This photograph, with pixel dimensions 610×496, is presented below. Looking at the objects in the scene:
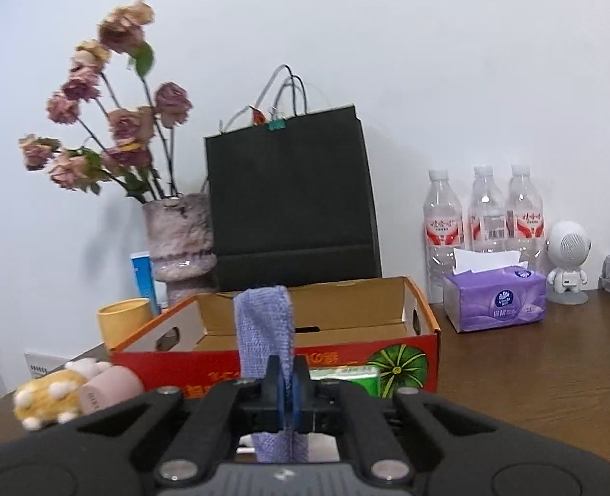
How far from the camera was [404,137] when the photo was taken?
581 millimetres

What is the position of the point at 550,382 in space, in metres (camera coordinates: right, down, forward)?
(0.244, 0.124, 0.276)

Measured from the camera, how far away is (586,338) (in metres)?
0.337

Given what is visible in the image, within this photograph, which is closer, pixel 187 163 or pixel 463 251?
pixel 463 251

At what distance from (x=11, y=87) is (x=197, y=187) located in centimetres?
91.9

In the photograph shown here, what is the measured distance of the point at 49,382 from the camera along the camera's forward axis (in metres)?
0.286

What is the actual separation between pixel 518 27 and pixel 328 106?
0.406m

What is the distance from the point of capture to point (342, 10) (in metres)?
0.567

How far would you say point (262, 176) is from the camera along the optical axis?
0.536m

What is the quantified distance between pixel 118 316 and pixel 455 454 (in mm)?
536

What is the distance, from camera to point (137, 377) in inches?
12.79

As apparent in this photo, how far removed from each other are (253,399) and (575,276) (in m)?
0.598

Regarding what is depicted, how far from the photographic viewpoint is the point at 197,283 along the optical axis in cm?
61.9

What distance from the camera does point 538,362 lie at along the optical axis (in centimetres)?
31.9

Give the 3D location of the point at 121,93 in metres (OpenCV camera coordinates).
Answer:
(-0.423, -0.375, 0.719)

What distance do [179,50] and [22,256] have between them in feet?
2.729

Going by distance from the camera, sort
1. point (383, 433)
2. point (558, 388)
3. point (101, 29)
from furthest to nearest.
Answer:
1. point (101, 29)
2. point (558, 388)
3. point (383, 433)

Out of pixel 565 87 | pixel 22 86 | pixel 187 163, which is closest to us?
pixel 565 87

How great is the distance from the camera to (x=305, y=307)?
0.520 metres

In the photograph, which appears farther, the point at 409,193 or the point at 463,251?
the point at 409,193

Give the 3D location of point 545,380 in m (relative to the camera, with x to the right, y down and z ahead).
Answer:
(0.241, 0.124, 0.281)

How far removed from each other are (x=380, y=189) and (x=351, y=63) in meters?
0.235

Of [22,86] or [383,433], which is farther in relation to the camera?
[22,86]
